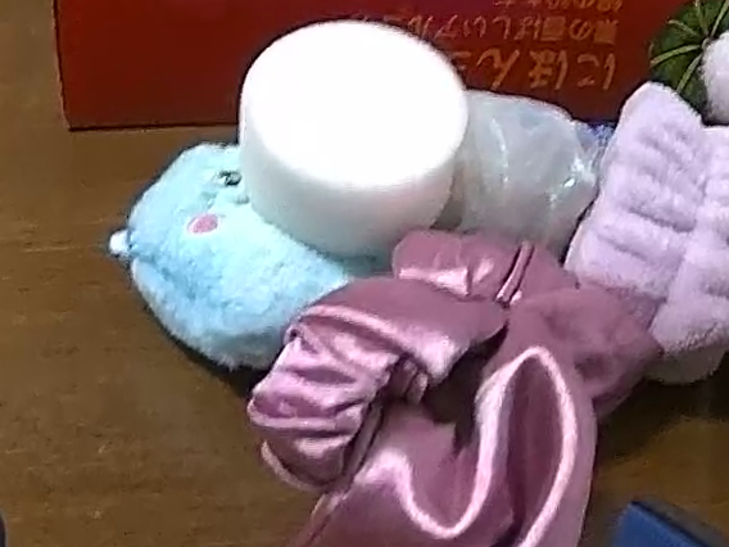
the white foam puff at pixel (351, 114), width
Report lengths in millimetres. 57 mm.
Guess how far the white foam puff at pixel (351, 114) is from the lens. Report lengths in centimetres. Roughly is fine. 24 cm.
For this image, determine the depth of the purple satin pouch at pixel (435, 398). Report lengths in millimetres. 187 mm.
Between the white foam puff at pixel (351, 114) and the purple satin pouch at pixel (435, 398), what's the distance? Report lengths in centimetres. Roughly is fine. 9 cm.
